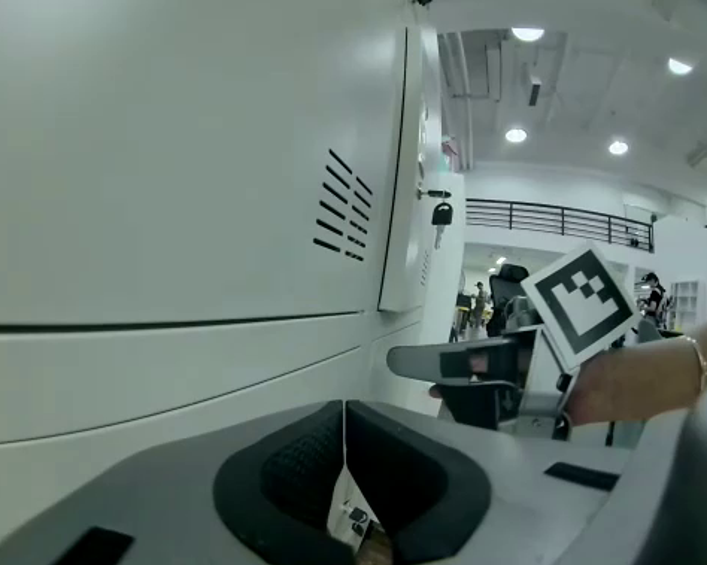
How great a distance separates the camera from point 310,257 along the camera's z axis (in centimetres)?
12.4

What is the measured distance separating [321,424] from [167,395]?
61 mm

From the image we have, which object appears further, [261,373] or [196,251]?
[261,373]

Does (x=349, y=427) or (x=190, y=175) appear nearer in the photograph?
(x=190, y=175)

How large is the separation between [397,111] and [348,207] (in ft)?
0.534

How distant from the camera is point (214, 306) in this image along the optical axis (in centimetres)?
7.5

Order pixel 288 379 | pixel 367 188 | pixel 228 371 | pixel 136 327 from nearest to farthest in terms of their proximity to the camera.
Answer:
pixel 136 327 < pixel 228 371 < pixel 288 379 < pixel 367 188

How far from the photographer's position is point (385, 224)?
8.64 inches

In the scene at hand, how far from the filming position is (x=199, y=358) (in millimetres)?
71

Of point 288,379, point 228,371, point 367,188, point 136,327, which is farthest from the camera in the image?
point 367,188

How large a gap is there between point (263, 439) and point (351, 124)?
18.5cm

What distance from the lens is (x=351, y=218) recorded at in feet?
0.519

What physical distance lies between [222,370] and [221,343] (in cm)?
1.2

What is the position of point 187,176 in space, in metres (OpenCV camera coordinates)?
(-0.053, -0.035, 0.059)

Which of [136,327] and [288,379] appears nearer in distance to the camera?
[136,327]

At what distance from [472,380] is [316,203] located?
161mm

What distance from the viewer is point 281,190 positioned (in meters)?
0.097

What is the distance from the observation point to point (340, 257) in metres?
0.152

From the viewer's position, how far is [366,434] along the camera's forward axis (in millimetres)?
84

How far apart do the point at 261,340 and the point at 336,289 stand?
6.6 centimetres

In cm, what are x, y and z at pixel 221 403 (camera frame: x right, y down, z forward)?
(-5.6, 5.1, 8.0)

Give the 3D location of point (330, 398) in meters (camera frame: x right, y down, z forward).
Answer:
(-0.018, 0.093, 0.165)

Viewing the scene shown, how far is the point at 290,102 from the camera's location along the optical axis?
9.1cm
